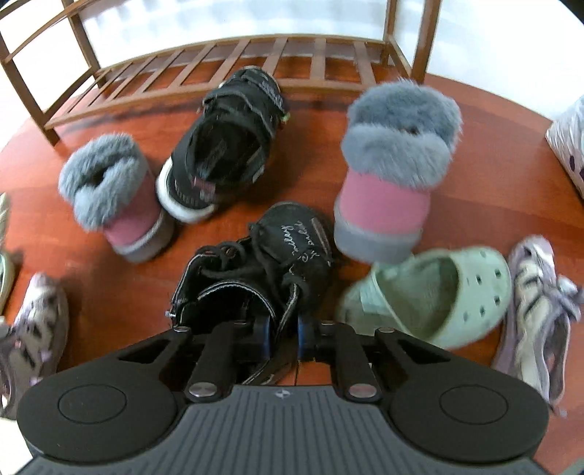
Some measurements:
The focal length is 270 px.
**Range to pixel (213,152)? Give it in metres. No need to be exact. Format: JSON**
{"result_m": 0.21}

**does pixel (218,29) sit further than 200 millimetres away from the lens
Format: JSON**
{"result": true}

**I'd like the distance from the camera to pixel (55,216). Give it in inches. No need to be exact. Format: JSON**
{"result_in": 12}

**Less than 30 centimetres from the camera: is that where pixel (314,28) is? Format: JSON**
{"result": false}

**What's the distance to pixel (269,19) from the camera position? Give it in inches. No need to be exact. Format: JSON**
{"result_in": 15}

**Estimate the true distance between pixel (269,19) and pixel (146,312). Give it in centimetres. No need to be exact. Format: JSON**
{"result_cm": 53}

